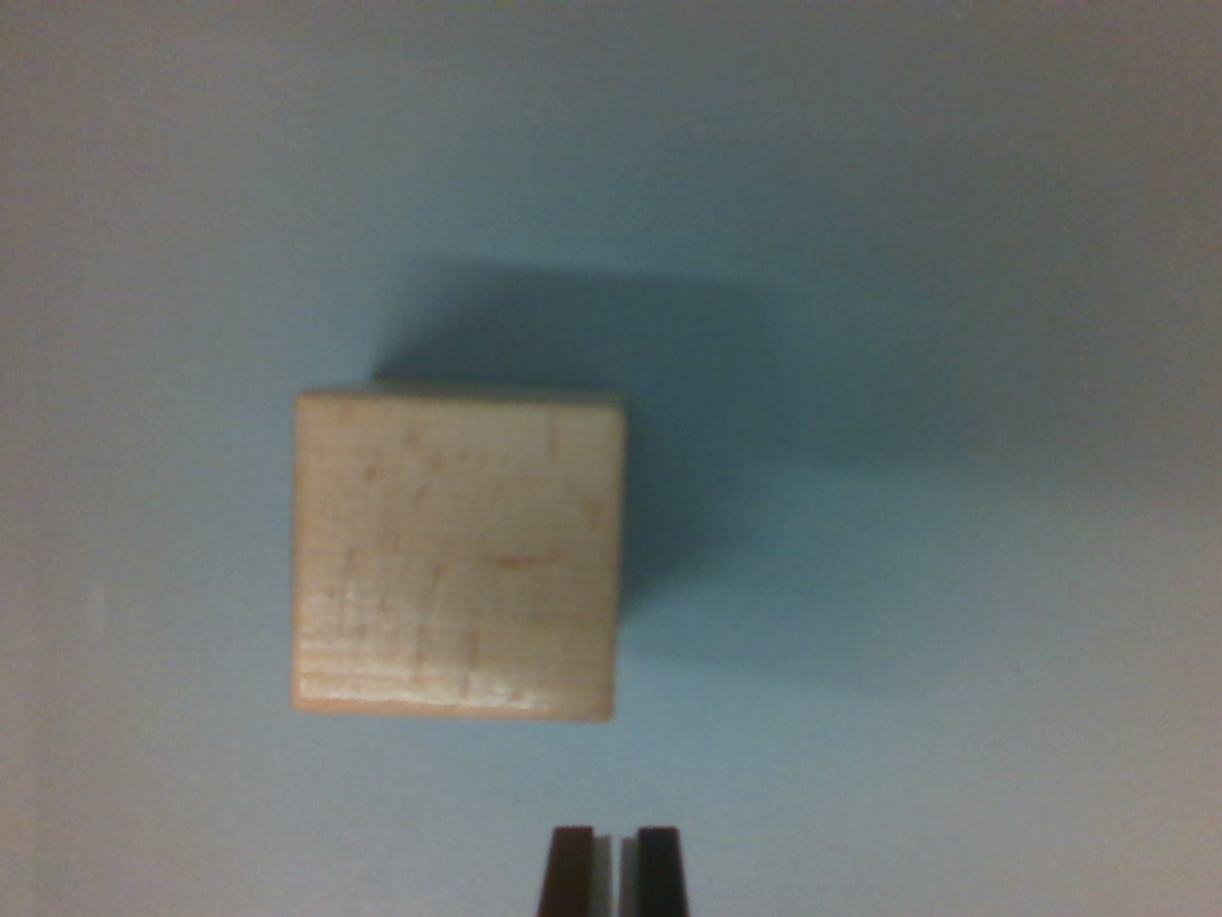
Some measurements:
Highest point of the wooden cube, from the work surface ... 4 cm
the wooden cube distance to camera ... 16 cm
